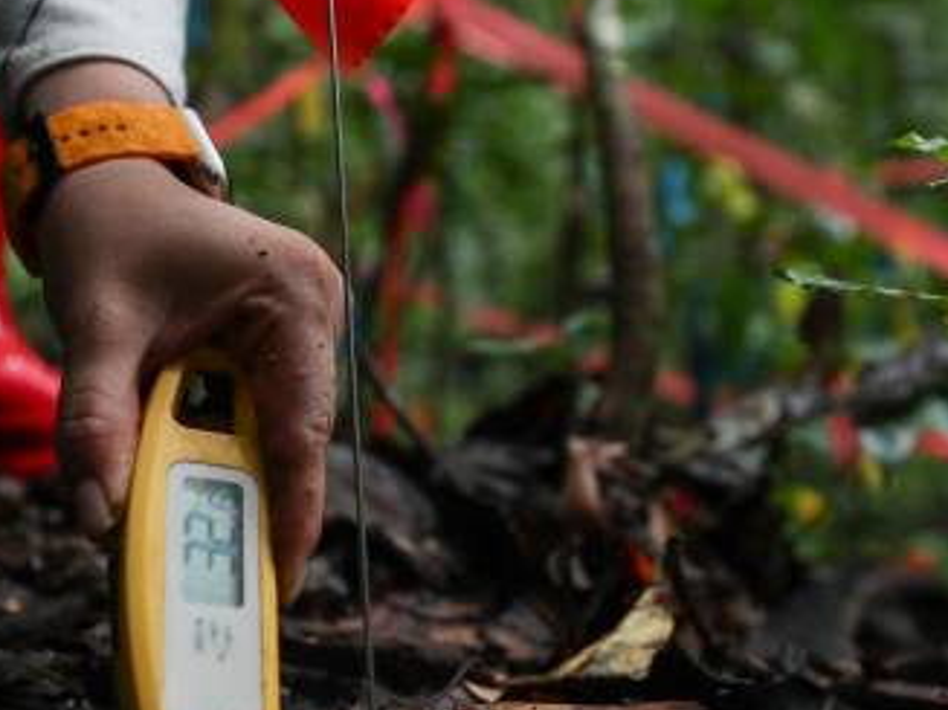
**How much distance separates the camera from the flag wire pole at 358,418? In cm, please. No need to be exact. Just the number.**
70

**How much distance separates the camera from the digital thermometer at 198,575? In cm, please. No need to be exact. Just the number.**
69

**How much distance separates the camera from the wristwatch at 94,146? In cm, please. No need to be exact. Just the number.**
76

